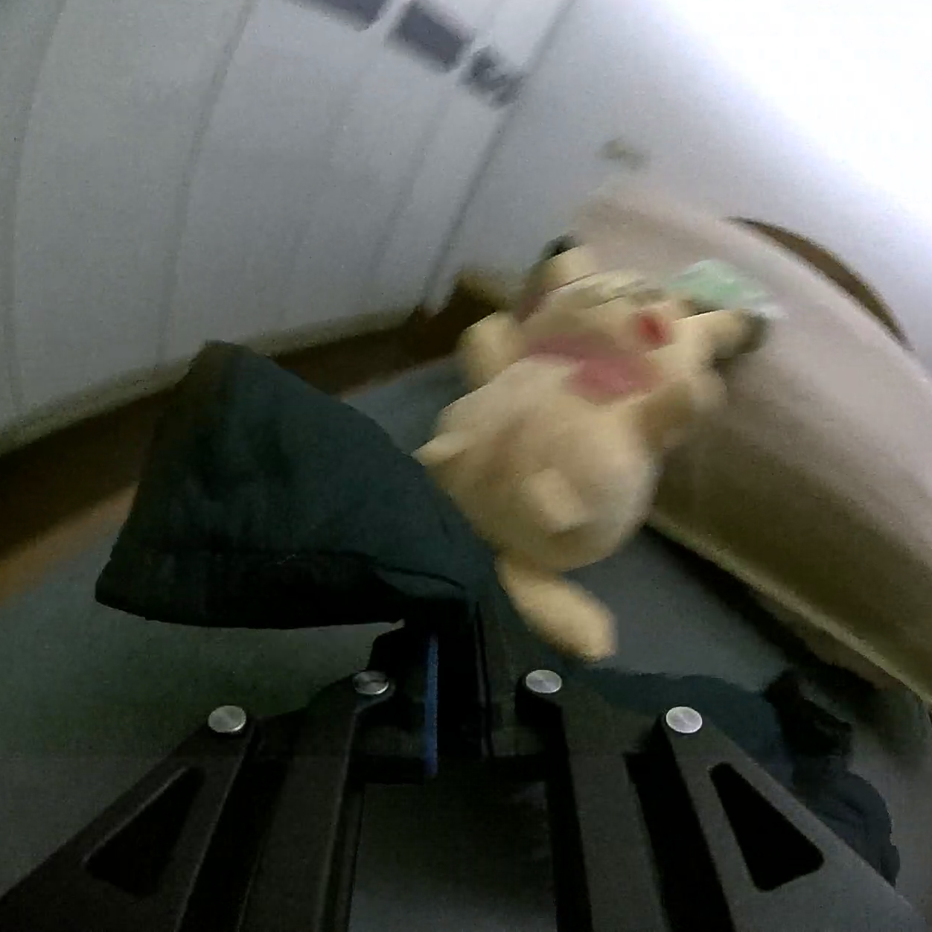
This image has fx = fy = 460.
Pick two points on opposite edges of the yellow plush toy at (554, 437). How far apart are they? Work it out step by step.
Real size: about 16.7 cm
Edge pixels: (462, 397), (655, 482)
Size in pixels = sqrt((655 - 462)^2 + (482 - 397)^2) = 211 px
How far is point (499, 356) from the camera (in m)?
0.401
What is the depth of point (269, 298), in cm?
111.8
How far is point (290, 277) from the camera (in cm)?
112.9
